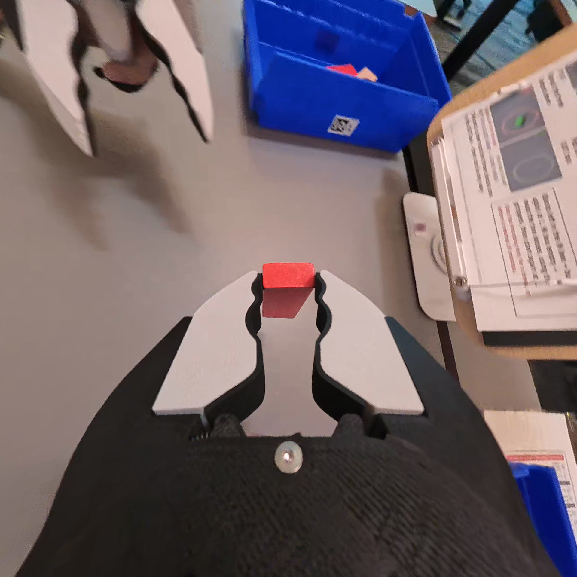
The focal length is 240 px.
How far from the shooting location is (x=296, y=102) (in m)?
0.331

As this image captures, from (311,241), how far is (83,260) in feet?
0.860

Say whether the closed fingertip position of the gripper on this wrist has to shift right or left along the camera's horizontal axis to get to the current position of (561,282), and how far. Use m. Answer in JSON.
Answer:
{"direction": "right", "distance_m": 0.231}

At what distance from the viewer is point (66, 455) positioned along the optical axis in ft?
0.665

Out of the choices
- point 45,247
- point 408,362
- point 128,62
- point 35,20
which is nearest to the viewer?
point 408,362

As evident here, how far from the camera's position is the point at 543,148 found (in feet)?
0.808

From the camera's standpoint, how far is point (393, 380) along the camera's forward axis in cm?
7.0

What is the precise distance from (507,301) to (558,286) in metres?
0.037

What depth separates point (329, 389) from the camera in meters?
0.070

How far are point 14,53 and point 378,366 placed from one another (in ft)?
1.662

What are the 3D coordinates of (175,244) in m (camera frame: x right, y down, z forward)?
(-0.131, -0.051, 0.281)

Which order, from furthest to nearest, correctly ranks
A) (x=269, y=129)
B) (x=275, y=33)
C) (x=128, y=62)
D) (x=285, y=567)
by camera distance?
(x=275, y=33) → (x=269, y=129) → (x=128, y=62) → (x=285, y=567)

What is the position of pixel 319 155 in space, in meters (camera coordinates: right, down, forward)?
(0.051, -0.214, 0.390)

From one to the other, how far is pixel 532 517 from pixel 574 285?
22.3 cm

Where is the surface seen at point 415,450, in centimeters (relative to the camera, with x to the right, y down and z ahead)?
(2.9, 3.6, 5.4)

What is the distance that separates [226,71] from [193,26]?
0.262 meters

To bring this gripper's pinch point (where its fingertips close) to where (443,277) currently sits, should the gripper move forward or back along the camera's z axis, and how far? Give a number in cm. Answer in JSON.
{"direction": "forward", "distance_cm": 24.7}

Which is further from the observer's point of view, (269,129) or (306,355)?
(269,129)

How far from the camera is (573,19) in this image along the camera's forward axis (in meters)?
1.174

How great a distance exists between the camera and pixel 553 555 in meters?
0.216

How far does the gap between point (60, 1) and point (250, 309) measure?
223 millimetres

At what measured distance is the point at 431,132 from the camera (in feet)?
1.109

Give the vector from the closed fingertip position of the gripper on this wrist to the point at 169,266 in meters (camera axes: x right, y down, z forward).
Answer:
(-0.134, -0.017, 0.127)

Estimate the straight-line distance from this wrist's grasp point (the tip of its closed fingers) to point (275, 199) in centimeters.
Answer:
23.0

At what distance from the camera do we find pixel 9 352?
0.691ft

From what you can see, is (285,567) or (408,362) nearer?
(285,567)

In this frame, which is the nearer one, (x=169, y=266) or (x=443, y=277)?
(x=169, y=266)
